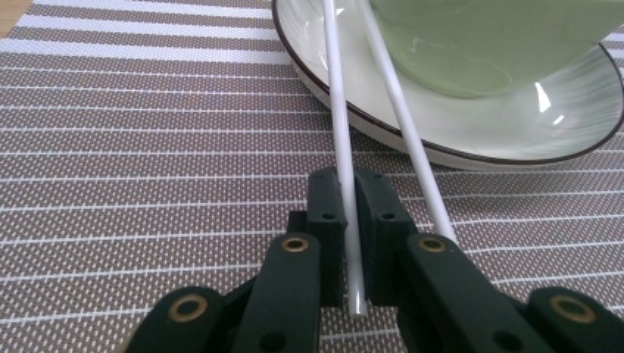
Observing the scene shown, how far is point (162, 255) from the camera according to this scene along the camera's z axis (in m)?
0.113

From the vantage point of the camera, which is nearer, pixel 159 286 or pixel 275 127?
pixel 159 286

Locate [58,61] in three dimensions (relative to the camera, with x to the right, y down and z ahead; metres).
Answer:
(-0.128, -0.058, 0.159)

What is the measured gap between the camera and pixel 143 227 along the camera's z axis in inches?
4.62

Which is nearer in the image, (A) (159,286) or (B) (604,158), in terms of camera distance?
(A) (159,286)

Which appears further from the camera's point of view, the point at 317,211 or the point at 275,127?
the point at 275,127

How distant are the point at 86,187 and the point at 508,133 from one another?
0.192 meters

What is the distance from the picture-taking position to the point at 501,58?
128 millimetres

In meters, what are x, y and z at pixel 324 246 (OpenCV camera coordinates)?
(0.003, 0.016, 0.075)

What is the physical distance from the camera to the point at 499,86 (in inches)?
5.80

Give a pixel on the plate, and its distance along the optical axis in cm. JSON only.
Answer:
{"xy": [517, 136], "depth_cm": 15.8}

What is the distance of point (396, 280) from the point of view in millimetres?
77

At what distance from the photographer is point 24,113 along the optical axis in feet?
0.456

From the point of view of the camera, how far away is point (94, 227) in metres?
0.115

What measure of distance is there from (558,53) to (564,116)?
50 mm

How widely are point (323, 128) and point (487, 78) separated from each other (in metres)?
0.077

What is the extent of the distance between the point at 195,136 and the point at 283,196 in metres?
0.050

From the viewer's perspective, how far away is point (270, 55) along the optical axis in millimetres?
182
